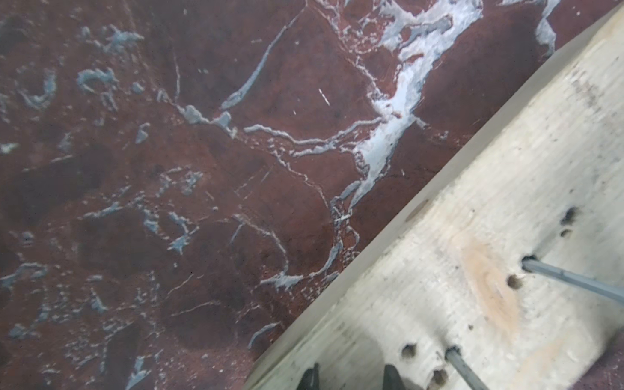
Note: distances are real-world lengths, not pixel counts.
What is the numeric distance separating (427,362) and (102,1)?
19.7 cm

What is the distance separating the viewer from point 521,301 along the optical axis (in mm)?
90

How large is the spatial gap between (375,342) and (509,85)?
12.7cm

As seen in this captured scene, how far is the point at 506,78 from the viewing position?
13.1 cm

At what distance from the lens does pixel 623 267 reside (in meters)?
0.087

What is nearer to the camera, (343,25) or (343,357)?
(343,357)

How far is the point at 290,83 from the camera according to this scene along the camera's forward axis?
0.460 feet

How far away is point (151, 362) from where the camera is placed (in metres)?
0.141

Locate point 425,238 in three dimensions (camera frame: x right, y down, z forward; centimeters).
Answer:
(3.9, 1.4, 9.4)

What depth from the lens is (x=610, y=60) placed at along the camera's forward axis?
0.297 ft

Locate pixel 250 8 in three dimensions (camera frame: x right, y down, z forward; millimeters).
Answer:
(-27, -80, 143)

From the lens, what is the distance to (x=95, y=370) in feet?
0.469

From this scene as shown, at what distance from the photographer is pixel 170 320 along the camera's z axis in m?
0.141

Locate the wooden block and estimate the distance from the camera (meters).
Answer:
(518,224), 0.091 meters

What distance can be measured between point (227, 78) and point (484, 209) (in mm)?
122

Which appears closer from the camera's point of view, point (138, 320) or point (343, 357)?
point (343, 357)

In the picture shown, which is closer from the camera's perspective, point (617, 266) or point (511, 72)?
point (617, 266)

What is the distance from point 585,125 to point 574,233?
0.117 ft
